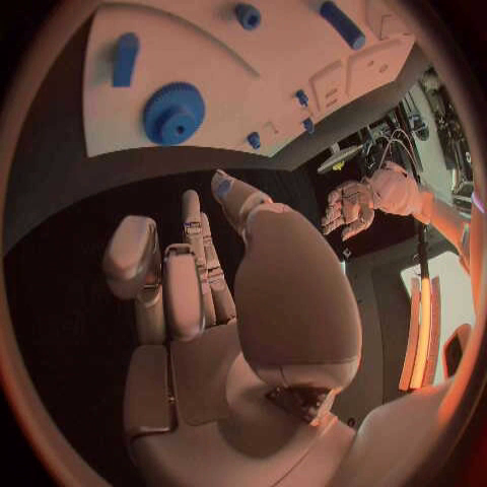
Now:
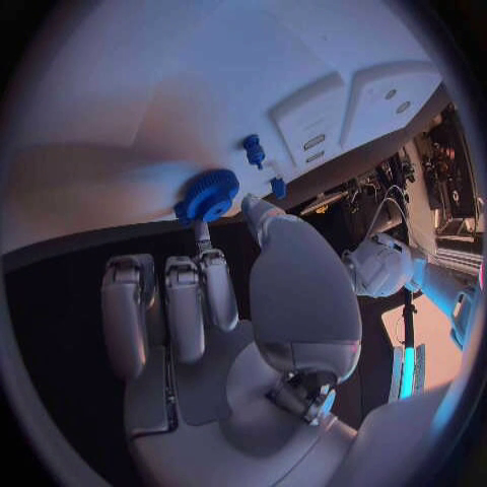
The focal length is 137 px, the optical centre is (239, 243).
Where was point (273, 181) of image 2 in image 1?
[305, 121]
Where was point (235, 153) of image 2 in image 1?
[293, 100]
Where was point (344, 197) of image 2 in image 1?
[359, 151]
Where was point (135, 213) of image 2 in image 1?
[227, 135]
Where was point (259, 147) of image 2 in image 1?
[305, 95]
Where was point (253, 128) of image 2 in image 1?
[302, 86]
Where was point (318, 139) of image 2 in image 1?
[333, 91]
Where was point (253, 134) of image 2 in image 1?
[300, 89]
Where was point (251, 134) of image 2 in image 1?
[299, 89]
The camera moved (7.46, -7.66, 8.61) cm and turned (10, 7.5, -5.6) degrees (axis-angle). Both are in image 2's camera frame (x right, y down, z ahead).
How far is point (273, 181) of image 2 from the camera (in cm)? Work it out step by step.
Same point in image 1: (305, 121)
Lens distortion: too large to triangulate
Depth by eye ≈ 18.8 cm
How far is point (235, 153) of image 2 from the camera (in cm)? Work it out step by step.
Same point in image 1: (293, 100)
Lens distortion: too large to triangulate
Depth by eye ≈ 10.6 cm
